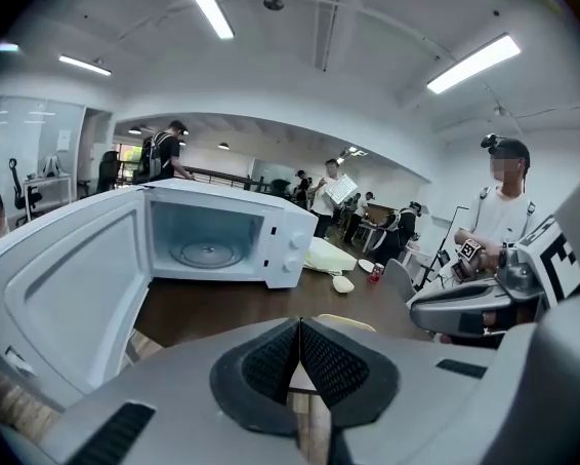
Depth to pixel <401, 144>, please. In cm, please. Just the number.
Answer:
230.5
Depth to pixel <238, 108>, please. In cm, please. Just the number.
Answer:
232.3
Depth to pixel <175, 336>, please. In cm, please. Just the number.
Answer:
23.4
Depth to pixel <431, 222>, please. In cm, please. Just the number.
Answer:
238.7
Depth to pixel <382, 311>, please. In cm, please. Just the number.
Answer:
46.9
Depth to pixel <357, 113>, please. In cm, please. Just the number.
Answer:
222.0
